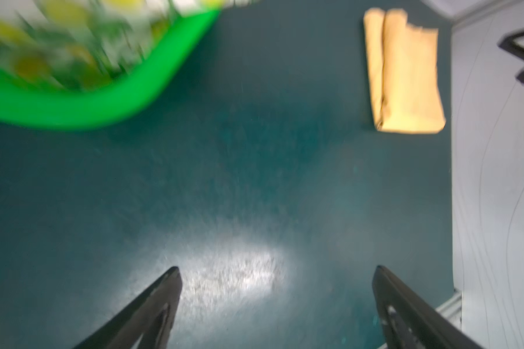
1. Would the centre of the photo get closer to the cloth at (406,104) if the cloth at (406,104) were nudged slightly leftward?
yes
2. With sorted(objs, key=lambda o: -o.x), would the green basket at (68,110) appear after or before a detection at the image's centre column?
after
